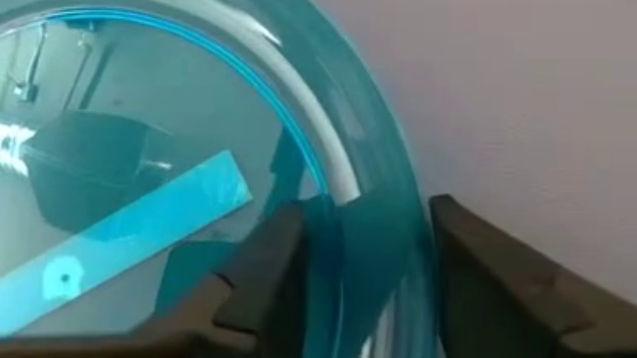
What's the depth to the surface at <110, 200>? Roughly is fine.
12 cm.
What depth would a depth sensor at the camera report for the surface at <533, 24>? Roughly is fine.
11 cm.
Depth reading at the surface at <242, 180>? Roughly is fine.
12 cm.
